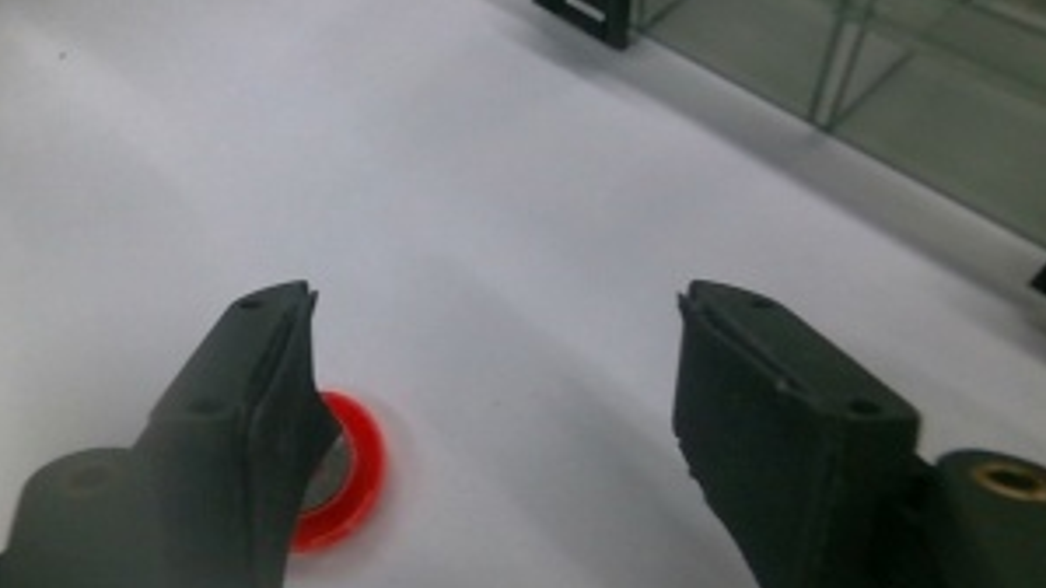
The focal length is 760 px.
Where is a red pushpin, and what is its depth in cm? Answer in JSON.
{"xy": [344, 484], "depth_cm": 13.0}
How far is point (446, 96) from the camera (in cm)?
18.3
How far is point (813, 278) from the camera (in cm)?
14.0
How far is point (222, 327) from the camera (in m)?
0.089
